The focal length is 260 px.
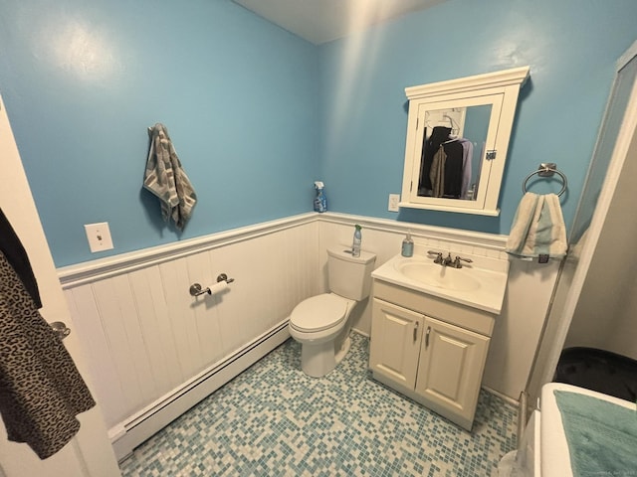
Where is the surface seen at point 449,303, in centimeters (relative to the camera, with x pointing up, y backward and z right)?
(-32, -126, 64)

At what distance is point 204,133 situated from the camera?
1359mm

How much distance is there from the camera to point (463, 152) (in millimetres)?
1441

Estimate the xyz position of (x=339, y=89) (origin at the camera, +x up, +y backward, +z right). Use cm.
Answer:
(106, -183, 15)

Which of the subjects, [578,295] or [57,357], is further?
[578,295]

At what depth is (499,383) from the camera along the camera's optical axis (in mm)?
1603

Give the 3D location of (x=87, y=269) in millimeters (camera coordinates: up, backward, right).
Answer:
(-126, -1028, -927)

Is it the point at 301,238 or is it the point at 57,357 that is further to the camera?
the point at 301,238

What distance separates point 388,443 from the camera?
4.39 feet

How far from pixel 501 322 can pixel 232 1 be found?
2335 mm

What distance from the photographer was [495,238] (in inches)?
56.1

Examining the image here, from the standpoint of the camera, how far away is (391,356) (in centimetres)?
154

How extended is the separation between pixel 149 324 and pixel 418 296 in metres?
1.37

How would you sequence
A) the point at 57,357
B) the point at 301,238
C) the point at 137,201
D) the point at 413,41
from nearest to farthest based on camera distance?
the point at 57,357 → the point at 137,201 → the point at 413,41 → the point at 301,238

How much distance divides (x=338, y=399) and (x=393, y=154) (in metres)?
1.61

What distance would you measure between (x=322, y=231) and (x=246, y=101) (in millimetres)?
1099

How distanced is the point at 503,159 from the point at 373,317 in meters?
1.10

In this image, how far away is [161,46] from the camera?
45.4 inches

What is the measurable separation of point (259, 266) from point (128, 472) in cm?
118

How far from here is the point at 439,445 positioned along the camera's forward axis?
4.35ft

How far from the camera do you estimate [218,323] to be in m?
1.58

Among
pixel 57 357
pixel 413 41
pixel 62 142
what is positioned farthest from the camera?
pixel 413 41

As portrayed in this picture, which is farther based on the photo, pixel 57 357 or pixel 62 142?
pixel 62 142
